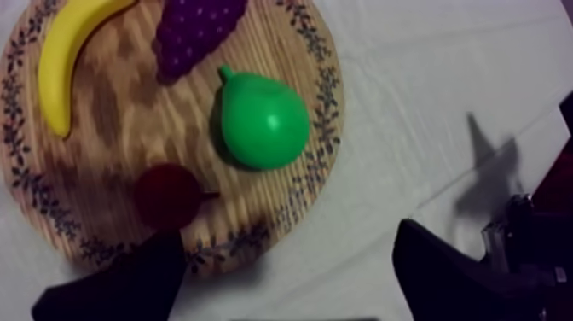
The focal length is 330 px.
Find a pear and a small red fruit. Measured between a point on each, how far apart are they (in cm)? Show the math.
Pear: pixel (259, 120), depth: about 22.8 cm
Small red fruit: pixel (168, 195), depth: about 22.3 cm
Offset across the image: about 8.4 cm
Depth offset = 22.8 - 22.3 = 0.5 cm
Straight-line distance = sqrt(offset across the image^2 + depth offset^2) = sqrt(8.4^2 + 0.5^2) = 8.4 cm
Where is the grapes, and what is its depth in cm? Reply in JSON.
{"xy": [195, 32], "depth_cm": 23.4}
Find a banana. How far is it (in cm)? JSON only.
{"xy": [63, 61], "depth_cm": 20.7}
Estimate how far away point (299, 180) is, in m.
0.29
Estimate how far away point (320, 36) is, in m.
0.30
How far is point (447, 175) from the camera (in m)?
0.36
